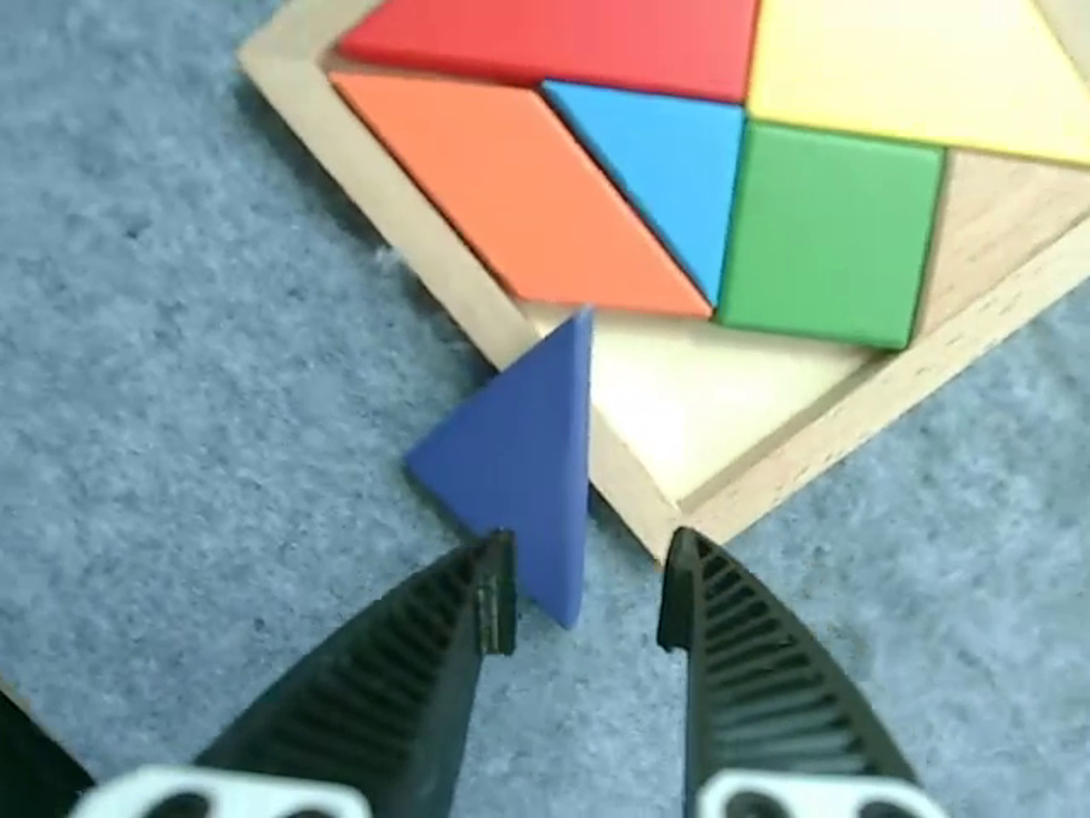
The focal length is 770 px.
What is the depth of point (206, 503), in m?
0.15
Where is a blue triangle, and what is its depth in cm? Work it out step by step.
Pixel: (668, 149)
Edges: (625, 197), (738, 107)
Apparent size = √((738 − 625)² + (197 − 107)²) = 144 px
True size ≈ 2.4 cm
Depth = focal length × true size / apparent size = 770 × 2.4 / 144 = 12.8 cm
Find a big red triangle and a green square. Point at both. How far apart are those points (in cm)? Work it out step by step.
Big red triangle: pixel (668, 46), depth ≈ 12.7 cm
Green square: pixel (835, 208), depth ≈ 13.3 cm
Difference across the image ≈ 3.9 cm
Depth difference = 13.3 − 12.7 = 0.6 cm
Total distance = √(difference across the image² + depth difference²) = √(3.9² + 0.6²) = 3.9 cm
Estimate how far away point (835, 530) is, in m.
0.16
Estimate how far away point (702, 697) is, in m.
0.09
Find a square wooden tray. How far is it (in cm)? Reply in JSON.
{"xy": [702, 450], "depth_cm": 14.9}
